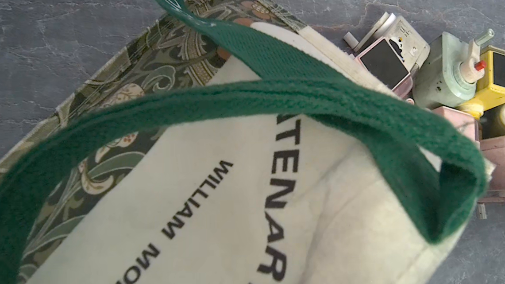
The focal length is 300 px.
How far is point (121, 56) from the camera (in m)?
0.261
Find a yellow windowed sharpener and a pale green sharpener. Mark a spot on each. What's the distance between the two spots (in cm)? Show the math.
Yellow windowed sharpener: pixel (499, 85), depth ≈ 36.1 cm
Pale green sharpener: pixel (440, 87), depth ≈ 35.4 cm
Offset in the image plane ≈ 7.6 cm
Depth offset = 36.1 - 35.4 = 0.7 cm
Distance = √(offset in the image plane² + depth offset²) = √(7.6² + 0.7²) = 7.6 cm
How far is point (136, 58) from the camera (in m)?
0.261
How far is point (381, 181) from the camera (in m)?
0.087
